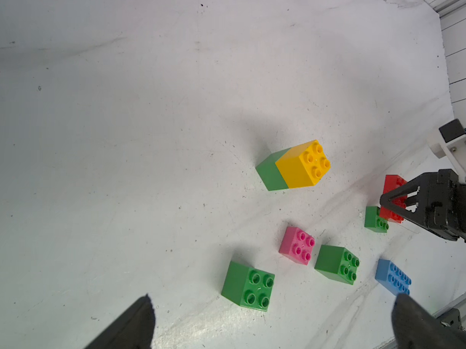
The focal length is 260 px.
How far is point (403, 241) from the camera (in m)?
0.464
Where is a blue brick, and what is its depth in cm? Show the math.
Pixel: (388, 275)
Edges: (377, 265), (409, 292)
Apparent size = sqrt((409 - 377)**2 + (292 - 265)**2) = 42 px
Real size ~ 6.6 cm
Depth = focal length * real size / apparent size = 260 * 6.6 / 42 = 40.9 cm
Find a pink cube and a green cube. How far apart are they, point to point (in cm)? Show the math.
Pink cube: at (297, 245), depth ~ 29.0 cm
Green cube: at (248, 283), depth ~ 23.2 cm
Difference across the image ~ 5.4 cm
Depth difference = 29.0 - 23.2 = 5.8 cm
Total distance = sqrt(difference across the image**2 + depth difference**2) = sqrt(5.4**2 + 5.8**2) = 7.9 cm
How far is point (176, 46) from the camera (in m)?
0.265
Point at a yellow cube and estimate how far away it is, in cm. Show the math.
Pixel: (304, 164)
Edges: (282, 176), (325, 155)
Apparent size = sqrt((325 - 282)**2 + (176 - 155)**2) = 48 px
Real size ~ 4.6 cm
Depth = focal length * real size / apparent size = 260 * 4.6 / 48 = 24.9 cm
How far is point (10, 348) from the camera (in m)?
0.168
